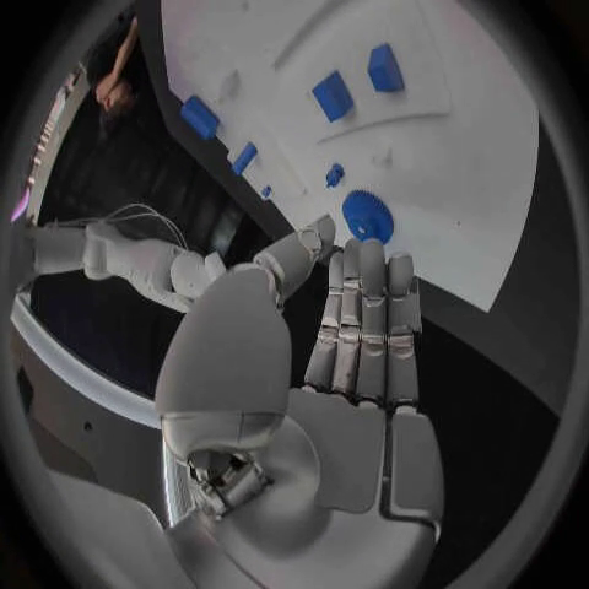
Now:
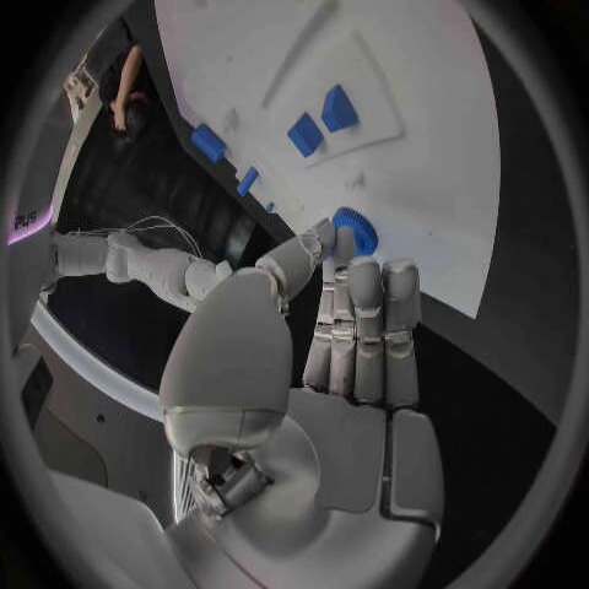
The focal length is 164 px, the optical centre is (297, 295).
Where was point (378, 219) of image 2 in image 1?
[398, 204]
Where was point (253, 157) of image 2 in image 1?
[253, 131]
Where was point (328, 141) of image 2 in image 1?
[358, 108]
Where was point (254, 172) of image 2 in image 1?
[252, 150]
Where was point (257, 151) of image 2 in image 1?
[258, 124]
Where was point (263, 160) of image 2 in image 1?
[265, 134]
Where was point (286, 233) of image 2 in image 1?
[280, 225]
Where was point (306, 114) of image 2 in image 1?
[336, 73]
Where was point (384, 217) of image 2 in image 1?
[406, 203]
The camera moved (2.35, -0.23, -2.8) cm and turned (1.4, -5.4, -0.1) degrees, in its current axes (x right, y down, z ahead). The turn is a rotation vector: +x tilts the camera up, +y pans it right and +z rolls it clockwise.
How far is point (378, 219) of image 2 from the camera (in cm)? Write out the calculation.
In image 1: (398, 204)
Lens distortion: too large to triangulate
Depth by eye ≈ 14.5 cm
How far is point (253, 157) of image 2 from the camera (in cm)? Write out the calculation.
In image 1: (253, 131)
Lens distortion: too large to triangulate
Depth by eye ≈ 20.0 cm
